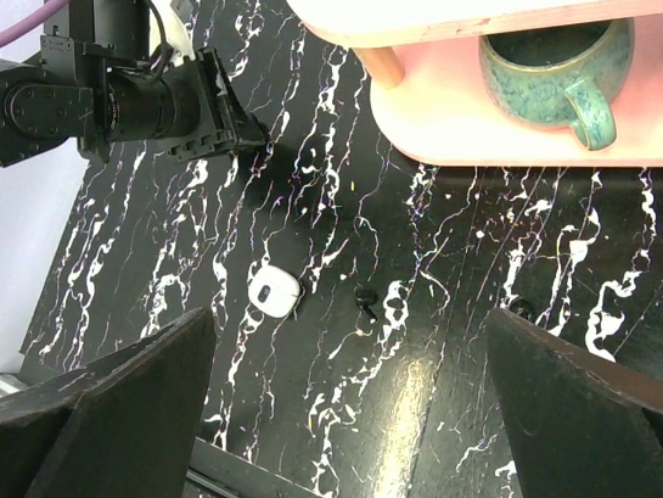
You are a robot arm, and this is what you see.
[request] I'd like the distance from the camera to the point at (430, 429). A rough figure will do.
[reply] 389 millimeters
[request] I'd like the distance from the camera to the point at (265, 134). A rough figure will do.
[reply] 572 millimeters
[request] I'd like the distance from the camera to the point at (284, 123). A rough figure will do.
[reply] 563 millimeters
[request] I'd like the distance from the camera to the point at (477, 470). A rough figure will do.
[reply] 363 millimeters
[request] I'd like the distance from the camera to the point at (245, 290). A rough figure will do.
[reply] 522 millimeters
